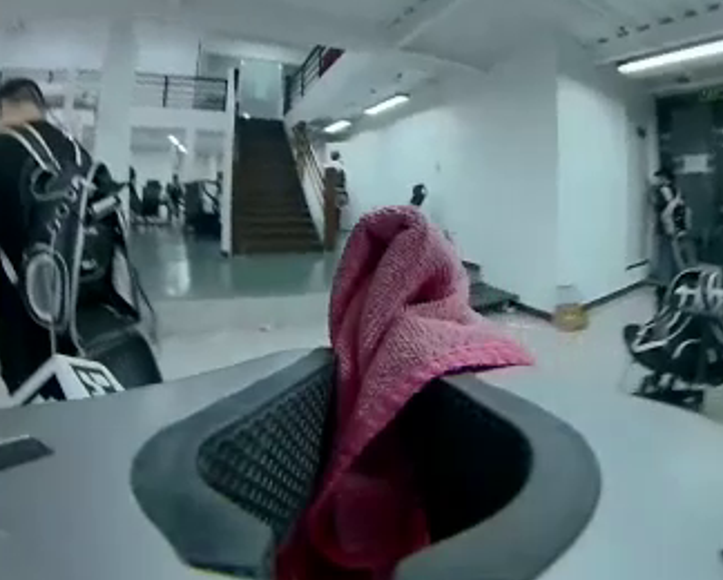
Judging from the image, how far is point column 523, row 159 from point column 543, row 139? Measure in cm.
It's about 31.2 centimeters.
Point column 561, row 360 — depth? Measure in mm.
Approximately 2510 millimeters.
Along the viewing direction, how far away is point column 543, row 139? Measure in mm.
Roughly 2788 millimeters.
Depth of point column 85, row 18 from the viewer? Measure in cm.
I'd say 165.4 centimeters.
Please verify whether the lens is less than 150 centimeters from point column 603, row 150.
nope
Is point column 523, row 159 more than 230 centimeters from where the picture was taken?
yep
